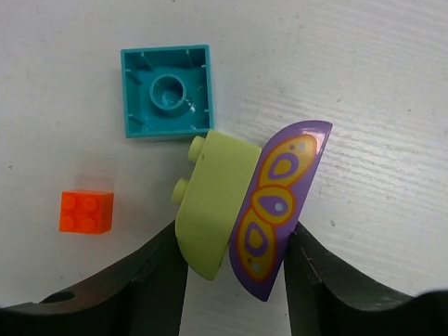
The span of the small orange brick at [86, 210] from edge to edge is 0.8 inches.
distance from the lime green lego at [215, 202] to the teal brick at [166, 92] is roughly 2.0 inches
